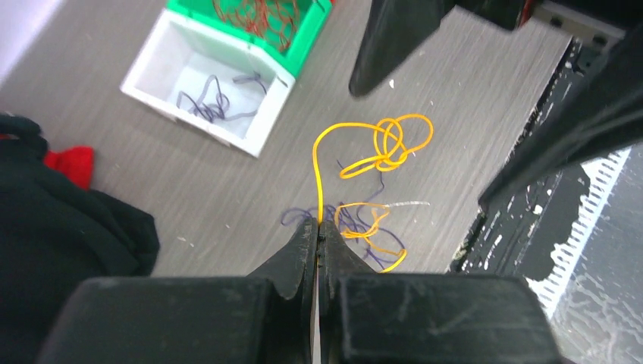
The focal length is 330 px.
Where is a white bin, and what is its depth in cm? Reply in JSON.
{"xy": [190, 53], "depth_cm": 47.9}
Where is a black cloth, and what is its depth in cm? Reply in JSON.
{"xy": [76, 236], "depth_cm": 35.8}
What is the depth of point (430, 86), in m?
0.470
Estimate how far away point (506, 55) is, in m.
0.471
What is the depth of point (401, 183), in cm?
45.4
